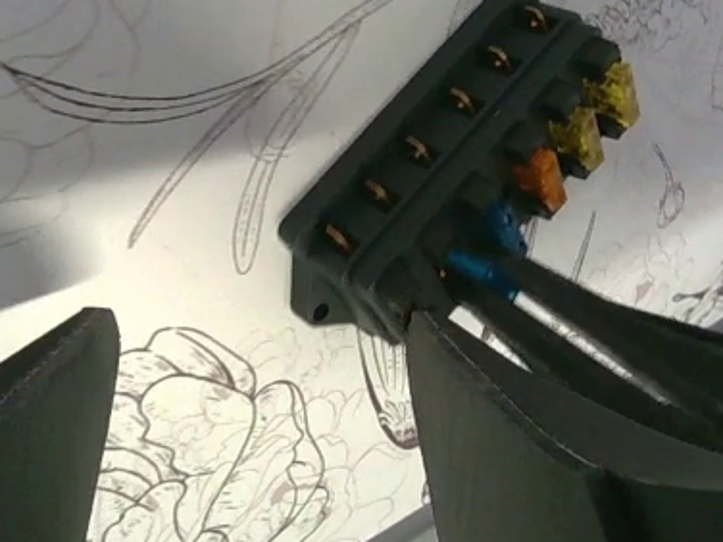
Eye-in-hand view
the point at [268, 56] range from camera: 163mm
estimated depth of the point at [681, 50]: 283mm
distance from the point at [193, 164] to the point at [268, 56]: 29mm
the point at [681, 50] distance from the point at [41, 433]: 264mm
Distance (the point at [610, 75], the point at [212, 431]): 140mm
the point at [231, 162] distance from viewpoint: 169mm
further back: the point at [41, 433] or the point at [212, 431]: the point at [212, 431]
